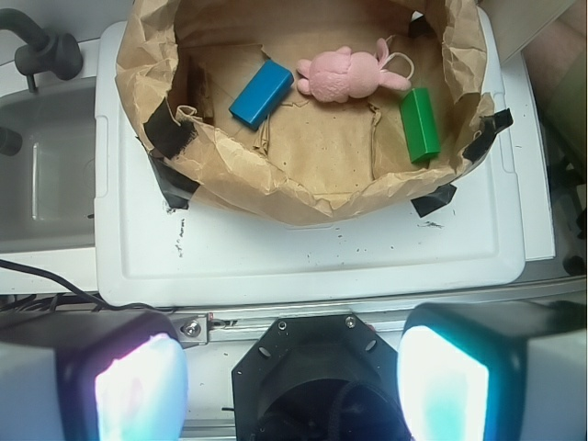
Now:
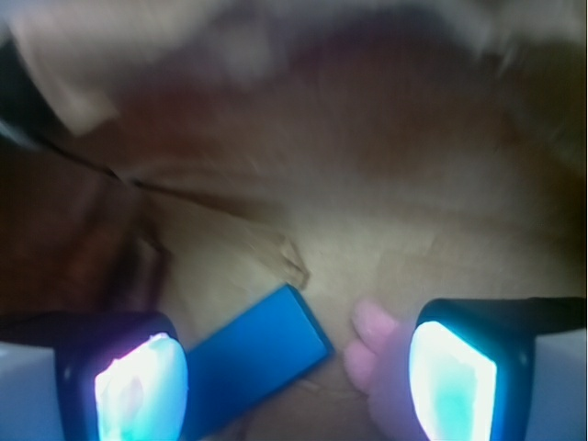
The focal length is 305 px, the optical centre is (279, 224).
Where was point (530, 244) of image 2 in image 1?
[356, 27]
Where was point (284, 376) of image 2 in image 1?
[277, 89]
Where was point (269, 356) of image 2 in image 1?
[269, 85]
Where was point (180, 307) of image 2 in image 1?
[222, 92]
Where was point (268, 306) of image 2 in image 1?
[263, 69]
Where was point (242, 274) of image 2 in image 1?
[245, 70]
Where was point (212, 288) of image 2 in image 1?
[233, 80]
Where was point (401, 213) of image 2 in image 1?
[303, 28]
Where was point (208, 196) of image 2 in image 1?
[216, 43]
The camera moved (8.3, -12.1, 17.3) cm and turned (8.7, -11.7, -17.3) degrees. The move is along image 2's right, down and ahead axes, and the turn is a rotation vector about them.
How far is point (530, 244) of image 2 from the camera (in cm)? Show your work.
Same point in image 1: (356, 27)
Lens distortion: too large to triangulate
Estimated depth: about 11.6 cm
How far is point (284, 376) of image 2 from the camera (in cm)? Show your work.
Same point in image 1: (277, 89)
Lens distortion: small
With the camera's turn undone = (277, 89) rotated by (-8.7, 11.7, 17.3) degrees = (371, 152)
Disparity in y = 152 - 376 = -224 px
Pixels from centre = 152 - 224 = -72 px
Depth = (focal length * move down - pixels from centre * move ahead) / disparity = (305 * (-12.1) - (-72) * 17.3) / (-224) = (-3690.5 - (-1245.6)) / (-224) = -2444.9 / (-224) = 10.9 cm
